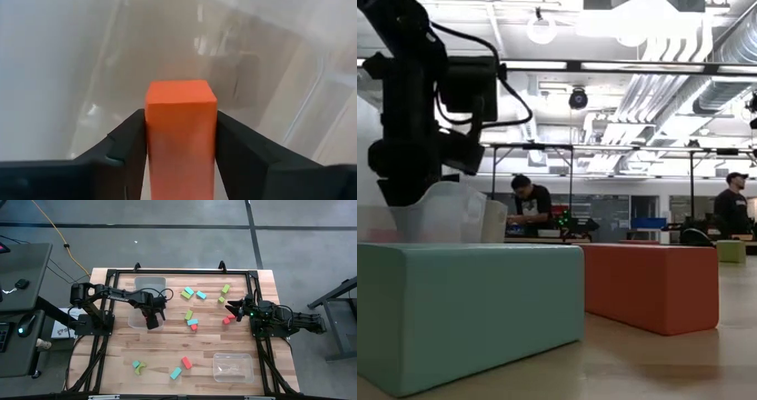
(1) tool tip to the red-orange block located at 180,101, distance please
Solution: 27mm
